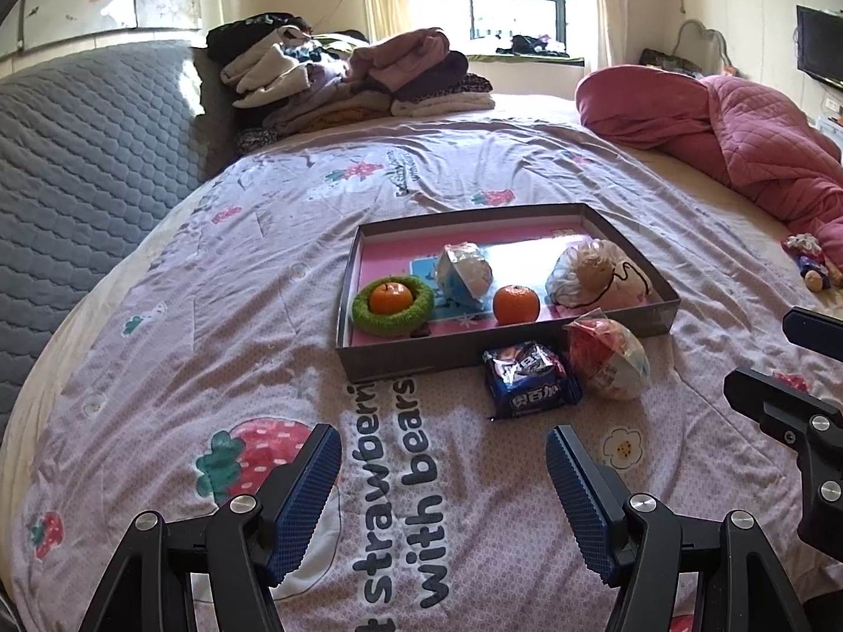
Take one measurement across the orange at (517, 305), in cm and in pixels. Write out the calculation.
True size ≈ 3.9 cm
Edge pixels: (493, 305), (539, 305)
Apparent size = 539 − 493 = 46 px
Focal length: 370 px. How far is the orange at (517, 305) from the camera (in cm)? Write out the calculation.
Depth = focal length × true size ÷ apparent size = 370 × 3.9 ÷ 46 = 31.4 cm
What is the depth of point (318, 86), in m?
1.031
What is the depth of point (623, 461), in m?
0.211
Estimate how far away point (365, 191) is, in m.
0.567
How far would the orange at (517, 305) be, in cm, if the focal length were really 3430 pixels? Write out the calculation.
Depth = focal length × true size ÷ apparent size = 3430 × 3.9 ÷ 46 = 290.8 cm
